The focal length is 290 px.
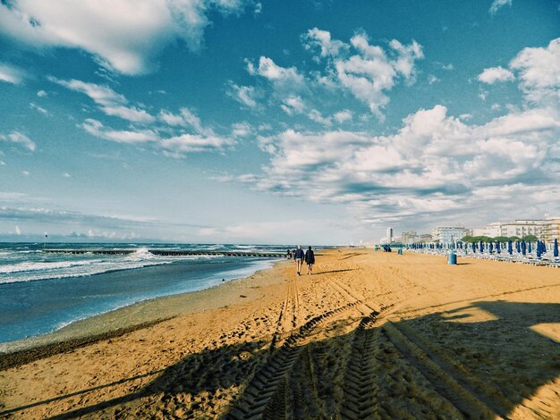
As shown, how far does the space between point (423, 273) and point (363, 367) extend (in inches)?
638

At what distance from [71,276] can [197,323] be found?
18.9 metres

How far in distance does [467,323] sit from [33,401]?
9.68m

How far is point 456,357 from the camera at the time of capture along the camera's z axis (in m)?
5.42

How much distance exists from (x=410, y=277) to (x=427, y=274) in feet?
5.75

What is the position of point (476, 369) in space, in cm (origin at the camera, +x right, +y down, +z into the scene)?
(339, 276, 494)

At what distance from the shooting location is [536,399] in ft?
13.3

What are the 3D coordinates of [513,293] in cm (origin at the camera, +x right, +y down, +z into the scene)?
(940, 336, 1148)

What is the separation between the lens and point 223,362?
595 centimetres

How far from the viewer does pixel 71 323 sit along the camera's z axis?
1007cm

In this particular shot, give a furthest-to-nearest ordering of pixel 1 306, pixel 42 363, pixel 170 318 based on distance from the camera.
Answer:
pixel 1 306 > pixel 170 318 > pixel 42 363

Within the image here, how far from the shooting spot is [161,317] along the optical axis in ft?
33.9

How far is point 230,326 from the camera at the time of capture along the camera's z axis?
870 cm

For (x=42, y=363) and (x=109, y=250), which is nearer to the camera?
(x=42, y=363)

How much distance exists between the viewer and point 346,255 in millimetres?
55312

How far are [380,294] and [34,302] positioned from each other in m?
15.9

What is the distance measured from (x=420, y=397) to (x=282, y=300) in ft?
27.5

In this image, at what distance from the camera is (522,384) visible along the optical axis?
14.5 ft

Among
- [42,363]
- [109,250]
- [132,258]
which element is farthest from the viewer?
[109,250]

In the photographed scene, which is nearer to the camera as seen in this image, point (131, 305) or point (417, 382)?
point (417, 382)

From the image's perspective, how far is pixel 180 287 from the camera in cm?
1762

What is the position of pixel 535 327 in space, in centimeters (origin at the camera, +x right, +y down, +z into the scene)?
(628, 289, 704)
